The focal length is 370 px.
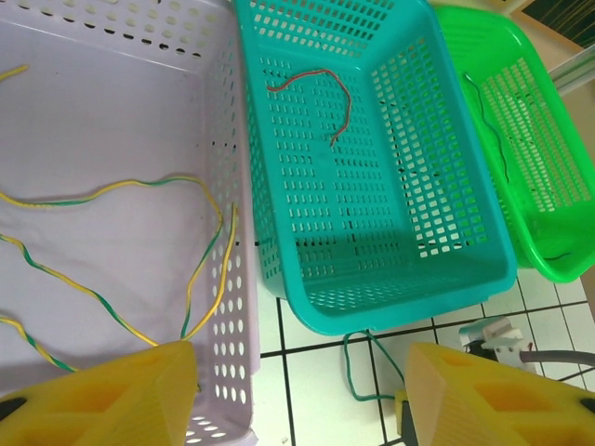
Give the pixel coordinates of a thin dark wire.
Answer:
[500, 150]

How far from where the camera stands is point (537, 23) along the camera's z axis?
58.7 cm

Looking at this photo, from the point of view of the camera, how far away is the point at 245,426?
8.70 inches

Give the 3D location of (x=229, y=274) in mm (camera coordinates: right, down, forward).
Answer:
(-48, 36, 267)

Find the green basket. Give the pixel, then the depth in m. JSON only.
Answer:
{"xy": [558, 269], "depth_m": 0.421}

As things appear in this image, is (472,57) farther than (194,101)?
Yes

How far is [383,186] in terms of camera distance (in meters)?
0.446

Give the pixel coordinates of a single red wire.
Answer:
[350, 103]

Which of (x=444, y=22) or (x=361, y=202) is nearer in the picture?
(x=361, y=202)

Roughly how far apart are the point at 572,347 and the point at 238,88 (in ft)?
2.041

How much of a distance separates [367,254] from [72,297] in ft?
0.916

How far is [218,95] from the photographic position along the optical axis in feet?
1.032

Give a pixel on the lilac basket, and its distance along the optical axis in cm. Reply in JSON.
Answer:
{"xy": [94, 122], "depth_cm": 30.0}

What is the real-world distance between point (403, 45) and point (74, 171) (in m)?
0.387

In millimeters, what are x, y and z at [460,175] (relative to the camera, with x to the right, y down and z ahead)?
(178, -54, 395)

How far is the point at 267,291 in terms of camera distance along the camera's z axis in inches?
13.22

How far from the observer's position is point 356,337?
0.370 metres

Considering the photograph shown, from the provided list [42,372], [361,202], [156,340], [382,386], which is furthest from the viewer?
[361,202]

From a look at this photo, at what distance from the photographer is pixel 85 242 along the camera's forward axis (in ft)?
0.893

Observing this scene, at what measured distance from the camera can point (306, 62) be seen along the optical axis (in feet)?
1.451

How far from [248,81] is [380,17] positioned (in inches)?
10.01
